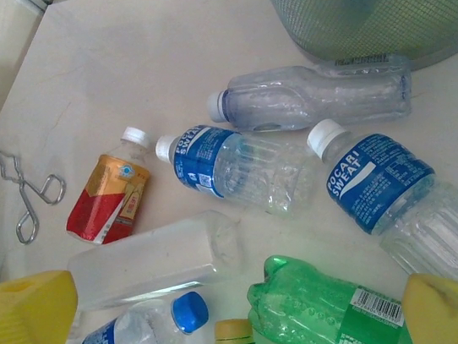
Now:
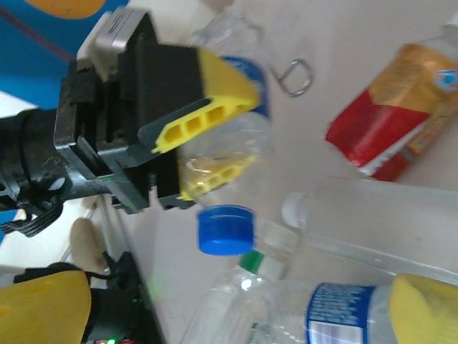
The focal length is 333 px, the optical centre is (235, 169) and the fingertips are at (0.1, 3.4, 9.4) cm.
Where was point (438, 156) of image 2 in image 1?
[146, 215]
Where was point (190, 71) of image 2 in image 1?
out of view
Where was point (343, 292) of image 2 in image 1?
[101, 330]
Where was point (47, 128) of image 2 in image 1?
out of view
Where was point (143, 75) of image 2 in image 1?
out of view
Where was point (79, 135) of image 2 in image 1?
out of view
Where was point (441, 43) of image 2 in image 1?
[118, 150]
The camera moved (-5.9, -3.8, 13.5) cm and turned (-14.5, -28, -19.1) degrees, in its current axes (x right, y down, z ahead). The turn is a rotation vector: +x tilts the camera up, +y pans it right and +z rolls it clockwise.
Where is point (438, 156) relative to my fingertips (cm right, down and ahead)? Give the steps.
In image 1: (146, 215)
Lens distortion: small
Without the rotation = (146, 215) rotated by (14.5, 28, 19.1) degrees = (314, 126)
Shift in x = 314 - 438 = -124 px
Pixels from centre = 314 - 235 = 79 px
Depth = (focal length × move right - pixels from centre × move ahead) / shift = (333 × (-5.9) - 79 × 13.5) / (-124) = (-1964.7 - 1066.5) / (-124) = -3031.2 / (-124) = 24.4 cm
Right of the camera ≈ 15.1 cm
Down from the camera ≈ -1.0 cm
Offset = (right, down, depth) - fingertips = (15.1, -1.0, 24.4) - (0.1, 3.4, 9.4) = (15.0, -4.4, 15.0) cm
Would closing now pinch that exact spot? no
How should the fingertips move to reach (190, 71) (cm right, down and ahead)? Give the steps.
In image 1: out of view, so can't triangulate
Estimated depth ≈ 16.5 cm
Right of the camera = (x - centre x) × depth / focal length = (190 - 235) × 16.5 / 333 = -2.2 cm
Down from the camera = (y - centre y) × depth / focal length = (71 - 169) × 16.5 / 333 = -4.9 cm
Offset = (right, down, depth) - fingertips = (-2.2, -4.9, 16.5) - (0.1, 3.4, 9.4) = (-2.3, -8.3, 7.1) cm
Would closing now pinch that exact spot? no
